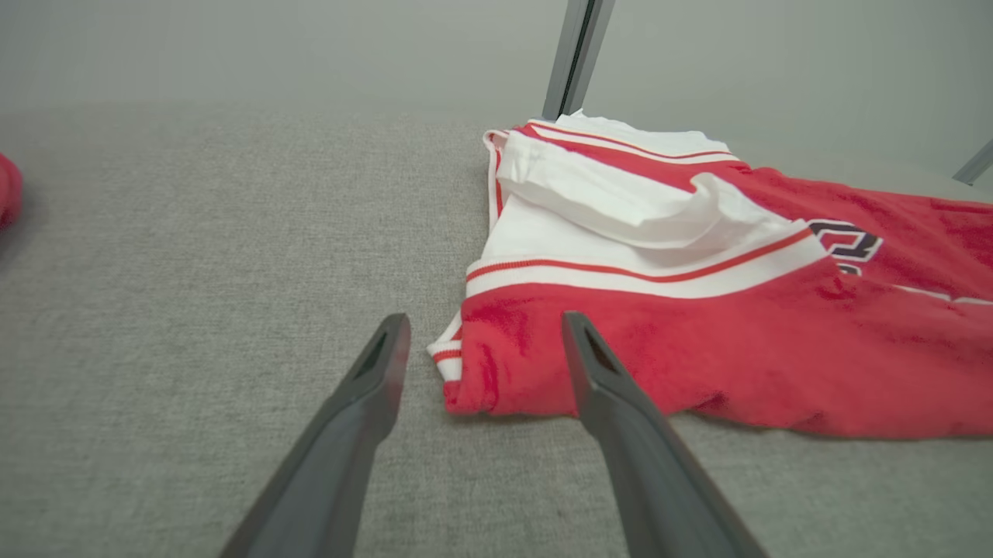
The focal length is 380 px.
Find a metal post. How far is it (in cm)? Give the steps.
Position in the image: (577, 64)
Edges: (556, 53), (594, 63)
Size in pixels = √((594 - 556)² + (63 - 53)²) = 39 px
Physical size ≈ 6.3 cm
Depth = focal length · physical size / size in pixels = 380 · 6.3 / 39 = 61.4 cm
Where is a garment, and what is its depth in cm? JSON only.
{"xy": [780, 293], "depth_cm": 15.8}
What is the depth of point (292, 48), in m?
0.519
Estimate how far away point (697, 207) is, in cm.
15.2
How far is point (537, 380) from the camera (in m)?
0.121
